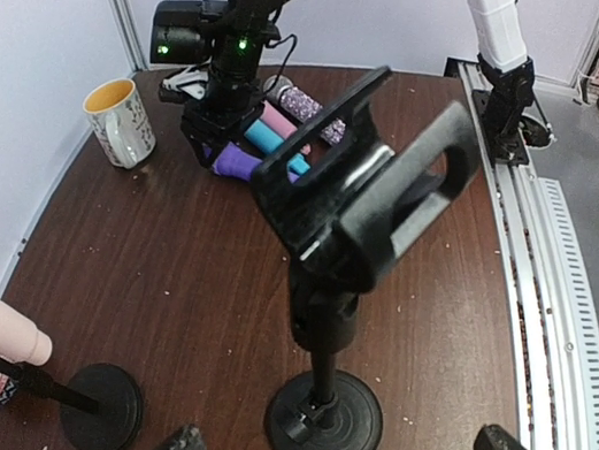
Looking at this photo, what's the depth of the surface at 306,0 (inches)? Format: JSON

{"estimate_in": 26.8}

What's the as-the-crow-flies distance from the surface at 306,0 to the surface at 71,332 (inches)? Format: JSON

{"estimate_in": 27.4}

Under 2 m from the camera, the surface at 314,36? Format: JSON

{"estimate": true}

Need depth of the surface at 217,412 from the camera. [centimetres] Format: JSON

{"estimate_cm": 36.3}

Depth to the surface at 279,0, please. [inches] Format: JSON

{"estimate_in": 13.4}

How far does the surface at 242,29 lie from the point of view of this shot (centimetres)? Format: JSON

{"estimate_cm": 35.7}

